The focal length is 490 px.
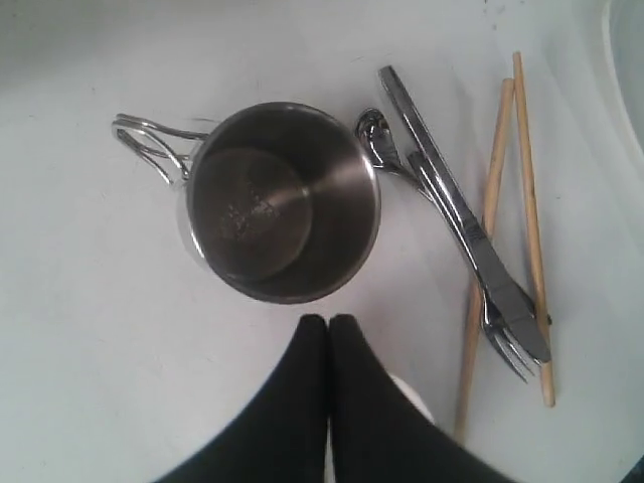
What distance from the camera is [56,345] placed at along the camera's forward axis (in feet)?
0.79

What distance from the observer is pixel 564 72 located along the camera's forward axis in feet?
1.25

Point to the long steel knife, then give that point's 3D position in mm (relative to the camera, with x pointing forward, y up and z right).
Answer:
[443,192], at (311, 17, 77)

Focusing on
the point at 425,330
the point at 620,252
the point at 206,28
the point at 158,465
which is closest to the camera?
the point at 158,465

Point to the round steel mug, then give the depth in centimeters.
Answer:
(283, 201), 27.7 centimeters

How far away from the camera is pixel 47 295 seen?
0.24 m

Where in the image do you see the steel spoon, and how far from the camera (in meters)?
(374, 132), 0.301 meters

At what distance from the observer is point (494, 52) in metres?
0.36

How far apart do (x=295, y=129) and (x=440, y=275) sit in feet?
0.47

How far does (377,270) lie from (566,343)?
15.5cm

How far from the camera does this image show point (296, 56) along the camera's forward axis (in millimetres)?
300

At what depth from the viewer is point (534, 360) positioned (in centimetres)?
32.6

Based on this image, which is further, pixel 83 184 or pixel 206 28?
pixel 206 28

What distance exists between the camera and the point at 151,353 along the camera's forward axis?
25.3cm

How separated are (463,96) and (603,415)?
0.25m

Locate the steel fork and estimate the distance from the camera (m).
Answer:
[508, 347], 0.324 m

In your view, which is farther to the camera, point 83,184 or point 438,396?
point 438,396

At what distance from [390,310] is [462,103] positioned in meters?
0.15

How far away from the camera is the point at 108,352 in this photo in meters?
0.25

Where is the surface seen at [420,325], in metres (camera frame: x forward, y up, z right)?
(0.310, -0.066, 0.062)

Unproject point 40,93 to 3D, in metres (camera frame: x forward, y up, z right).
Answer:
(0.249, 0.063, -0.139)
